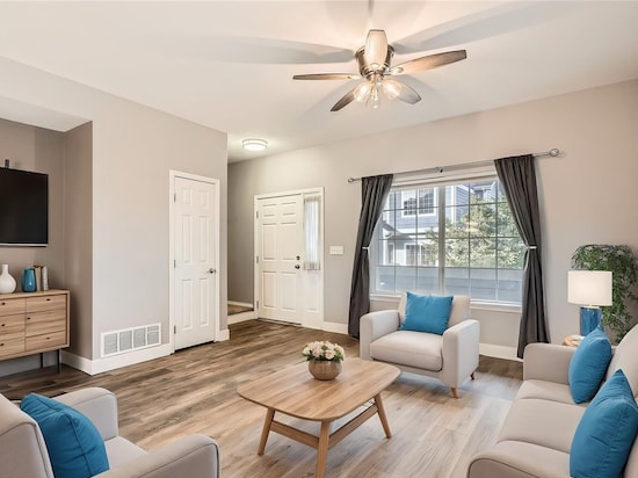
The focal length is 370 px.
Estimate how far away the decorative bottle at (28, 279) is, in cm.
378.9
